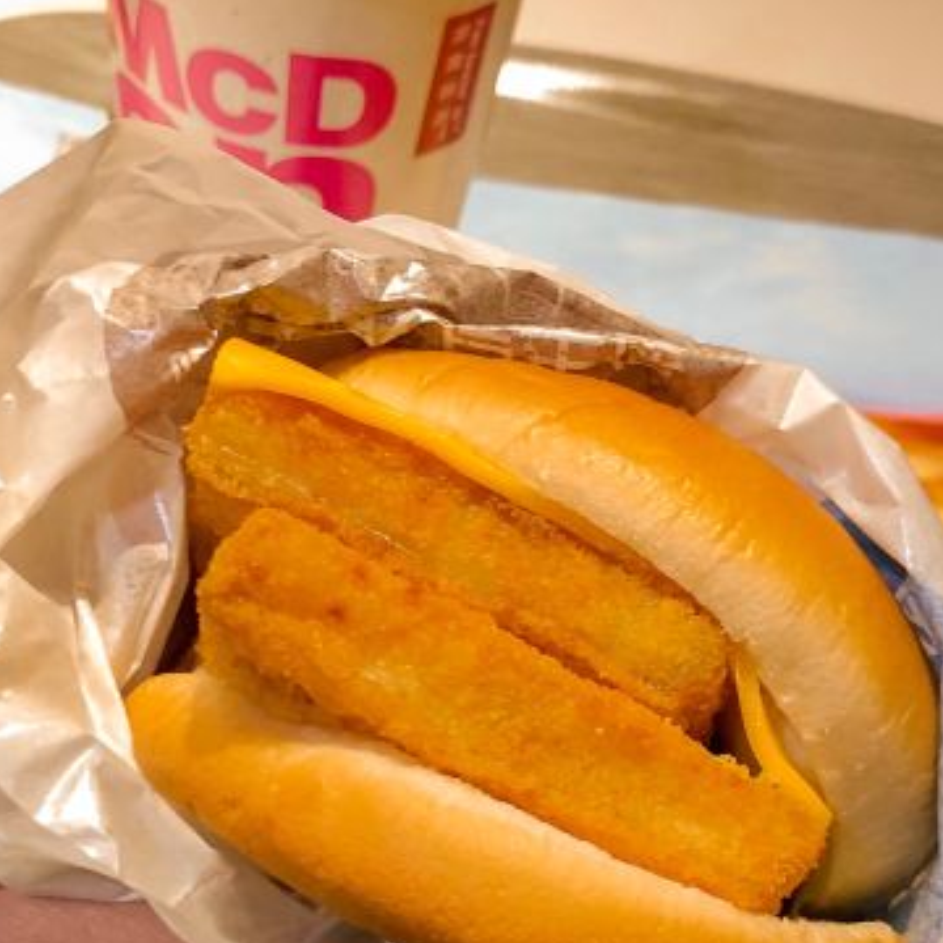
<question>Estimate the physical length of the top bun near (729,572) from the picture.</question>
<answer>0.089 meters.</answer>
<question>If you measured straight from the top bun near (729,572) to the bottom bun near (512,897) with a ruler, what would you get?</question>
<answer>0.052 meters.</answer>
<question>Whats the length of the breaded fish fillet near (499,713)</question>
<answer>0.083 meters.</answer>
<question>How distant is the paper wrapper near (95,574) from the breaded fish fillet near (499,713)?</question>
<answer>0.068 meters.</answer>
